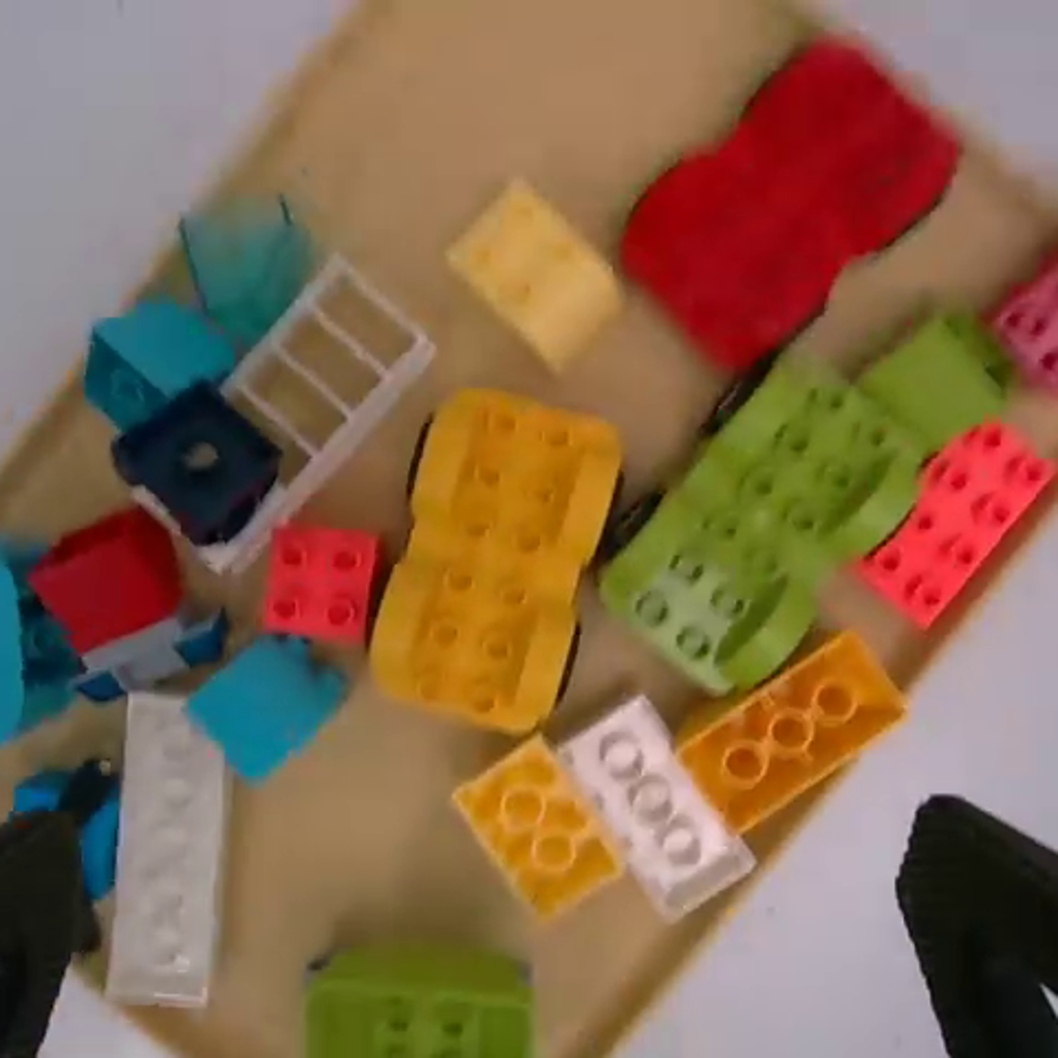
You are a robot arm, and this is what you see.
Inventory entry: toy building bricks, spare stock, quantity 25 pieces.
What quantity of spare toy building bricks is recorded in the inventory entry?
The inventory entry records 25 pieces.
Width across the pale yellow brick @ (532, 274), please.
Just about 3.5 centimeters.
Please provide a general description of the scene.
A collection of colourful toy building bricks and wheeled vehicle bases lies scattered in a tan container on a pale surface. The pieces include red, green, yellow, orange, blue and white items, some of them upside down. Dark gripper fingers are visible at the lower left and lower right edges.
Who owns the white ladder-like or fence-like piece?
The photo cannot tell.
Along whichever side is longest, how long is the yellow car @ (505, 486)?
It's about 9.6 centimeters long.
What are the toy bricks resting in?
A tan tray or box.
